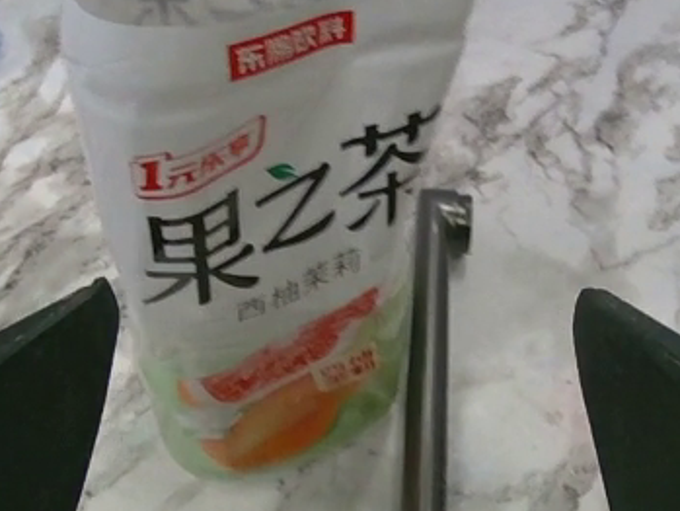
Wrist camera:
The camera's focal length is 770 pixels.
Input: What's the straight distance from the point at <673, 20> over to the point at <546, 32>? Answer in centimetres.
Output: It's about 7.0 cm.
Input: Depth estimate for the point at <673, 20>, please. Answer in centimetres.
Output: 38.5 cm, roughly.
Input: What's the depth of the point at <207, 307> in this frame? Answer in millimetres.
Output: 165 mm from the camera.
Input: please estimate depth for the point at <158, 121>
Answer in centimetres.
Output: I'd estimate 12.8 cm.
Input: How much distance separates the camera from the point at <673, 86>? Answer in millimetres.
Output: Maybe 358 mm.
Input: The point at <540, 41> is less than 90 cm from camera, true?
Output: yes
